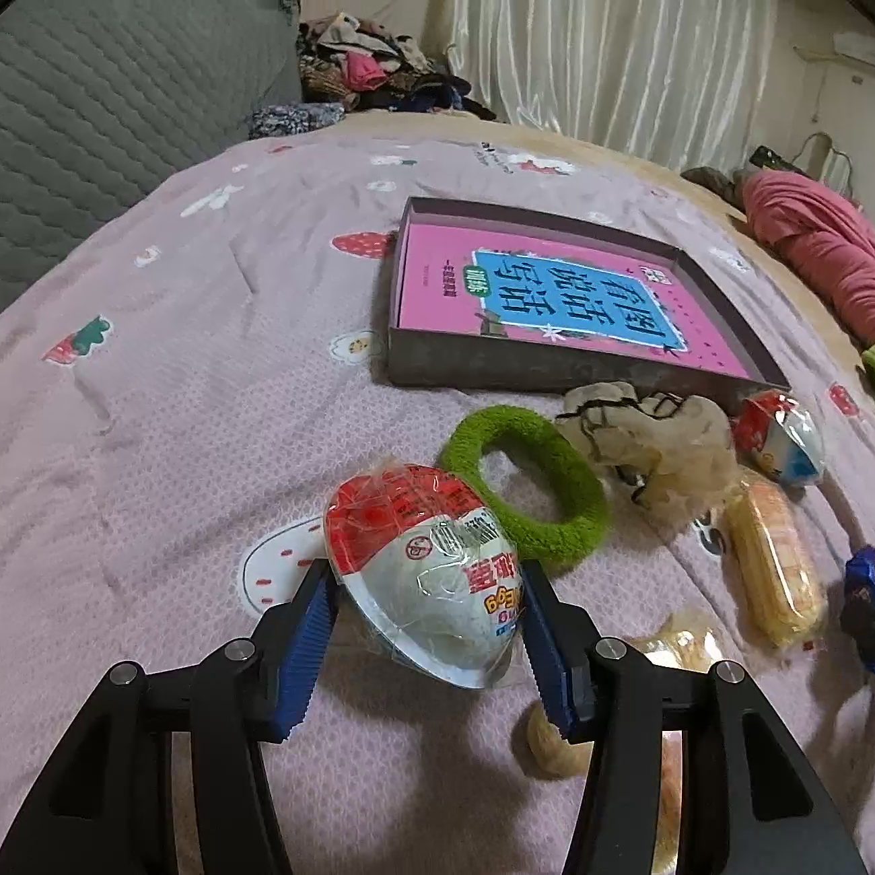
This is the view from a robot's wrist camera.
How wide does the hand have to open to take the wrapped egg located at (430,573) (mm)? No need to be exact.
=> Maybe 42 mm.
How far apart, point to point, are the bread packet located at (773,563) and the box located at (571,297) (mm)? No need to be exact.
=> About 245 mm.
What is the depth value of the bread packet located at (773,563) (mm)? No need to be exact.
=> About 134 mm.
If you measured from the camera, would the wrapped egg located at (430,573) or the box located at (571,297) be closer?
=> Pretty sure it's the wrapped egg.
